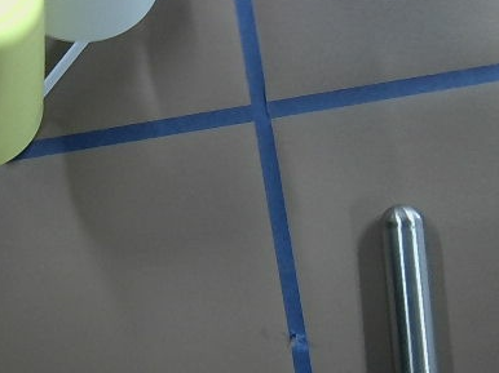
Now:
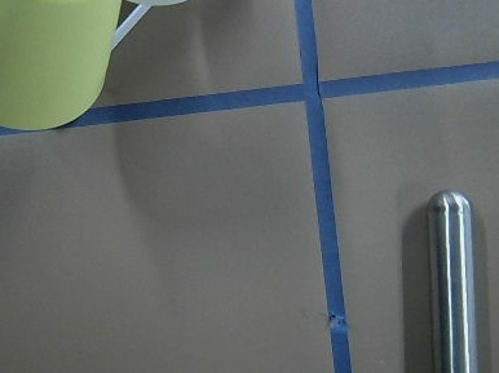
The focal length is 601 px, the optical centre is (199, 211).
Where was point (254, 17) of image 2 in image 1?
[199, 40]
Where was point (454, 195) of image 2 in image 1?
[406, 210]
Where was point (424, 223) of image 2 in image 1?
[379, 239]
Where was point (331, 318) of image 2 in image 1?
[292, 337]
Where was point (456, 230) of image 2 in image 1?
[410, 245]
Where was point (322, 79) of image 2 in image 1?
[270, 99]
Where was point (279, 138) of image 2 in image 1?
[231, 160]
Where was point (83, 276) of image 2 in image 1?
[41, 308]
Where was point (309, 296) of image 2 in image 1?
[269, 316]
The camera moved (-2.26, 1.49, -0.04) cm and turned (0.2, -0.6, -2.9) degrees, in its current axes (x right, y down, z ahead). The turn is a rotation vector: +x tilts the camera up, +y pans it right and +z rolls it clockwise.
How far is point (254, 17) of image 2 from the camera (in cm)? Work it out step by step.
In image 1: (199, 40)
Lens distortion: small
With the camera's turn undone = (199, 40) rotated by (-0.2, 0.6, 2.9) degrees = (214, 43)
Disparity in x = 214 - 254 = -40 px
Pixels from centre = 214 - 199 = 15 px
Depth = (focal length * move right - pixels from centre * move ahead) / disparity = (601 * (-2.26) - 15 * (-0.04)) / (-40) = (-1358.26 - (-0.6)) / (-40) = -1357.66 / (-40) = 33.9 cm
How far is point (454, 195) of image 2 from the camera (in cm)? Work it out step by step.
In image 1: (406, 210)
Lens distortion: small
With the camera's turn undone = (406, 210) rotated by (-0.2, 0.6, 2.9) degrees = (413, 223)
Disparity in x = 413 - 454 = -41 px
Pixels from centre = 413 - 199 = 214 px
Depth = (focal length * move right - pixels from centre * move ahead) / disparity = (601 * (-2.26) - 214 * (-0.04)) / (-41) = (-1358.26 - (-8.56)) / (-41) = -1349.7 / (-41) = 32.9 cm
